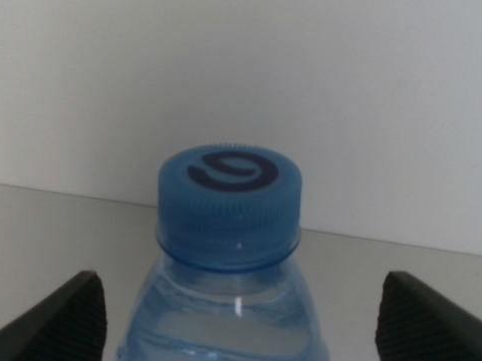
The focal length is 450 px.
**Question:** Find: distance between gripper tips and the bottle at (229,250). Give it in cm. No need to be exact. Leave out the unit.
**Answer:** 22

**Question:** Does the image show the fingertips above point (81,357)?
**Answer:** yes

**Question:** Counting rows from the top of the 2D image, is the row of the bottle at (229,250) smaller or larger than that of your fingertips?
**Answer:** smaller

